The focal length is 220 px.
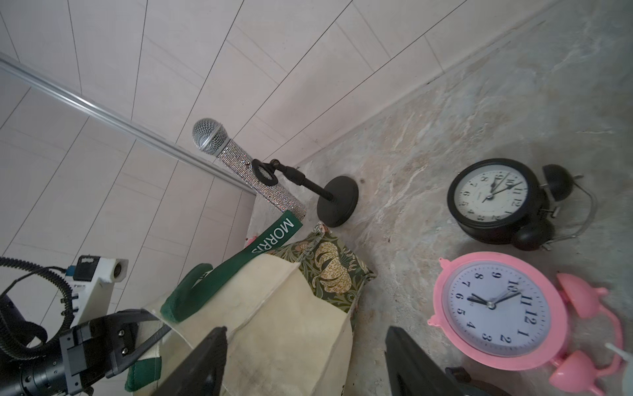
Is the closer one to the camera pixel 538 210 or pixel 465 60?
pixel 538 210

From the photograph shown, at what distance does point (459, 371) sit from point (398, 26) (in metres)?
0.475

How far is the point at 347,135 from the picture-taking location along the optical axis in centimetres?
58.1

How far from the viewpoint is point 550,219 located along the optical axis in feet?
0.781

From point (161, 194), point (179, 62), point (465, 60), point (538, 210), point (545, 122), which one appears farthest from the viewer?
point (161, 194)

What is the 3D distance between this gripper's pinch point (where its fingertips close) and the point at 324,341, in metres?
0.201

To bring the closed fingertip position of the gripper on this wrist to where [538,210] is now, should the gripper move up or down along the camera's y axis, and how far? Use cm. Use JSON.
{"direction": "up", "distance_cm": 4.8}

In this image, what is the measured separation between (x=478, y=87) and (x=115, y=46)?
2.391ft

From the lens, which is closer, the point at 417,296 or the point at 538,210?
the point at 538,210

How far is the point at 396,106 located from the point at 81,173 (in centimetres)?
87.1

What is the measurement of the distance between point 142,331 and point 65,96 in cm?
73.5

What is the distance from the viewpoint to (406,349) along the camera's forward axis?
0.253 ft

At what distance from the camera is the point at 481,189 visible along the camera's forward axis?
0.256m

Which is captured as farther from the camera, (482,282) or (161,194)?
(161,194)

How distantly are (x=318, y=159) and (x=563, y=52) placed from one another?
475 millimetres

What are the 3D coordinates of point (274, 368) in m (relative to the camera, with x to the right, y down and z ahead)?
(-0.035, 0.161, 0.238)

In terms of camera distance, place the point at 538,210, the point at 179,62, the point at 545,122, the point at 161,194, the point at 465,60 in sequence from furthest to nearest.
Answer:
the point at 161,194, the point at 179,62, the point at 465,60, the point at 545,122, the point at 538,210

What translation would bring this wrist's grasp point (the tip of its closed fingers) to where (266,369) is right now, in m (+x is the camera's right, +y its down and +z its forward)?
(-0.045, 0.109, 0.140)

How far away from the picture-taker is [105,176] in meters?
0.672

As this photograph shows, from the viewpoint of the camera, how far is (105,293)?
12.50 inches

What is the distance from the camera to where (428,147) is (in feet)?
1.255

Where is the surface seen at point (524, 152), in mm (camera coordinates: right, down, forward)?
(271, -65, 277)

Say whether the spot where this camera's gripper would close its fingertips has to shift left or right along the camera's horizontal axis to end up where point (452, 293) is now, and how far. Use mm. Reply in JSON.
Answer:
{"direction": "right", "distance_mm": 169}

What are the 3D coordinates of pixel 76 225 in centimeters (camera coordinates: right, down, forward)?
(-64.7, 4.5, 61.9)

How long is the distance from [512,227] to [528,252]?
0.138 feet

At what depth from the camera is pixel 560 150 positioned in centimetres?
25.1

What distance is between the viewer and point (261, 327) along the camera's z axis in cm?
25.7
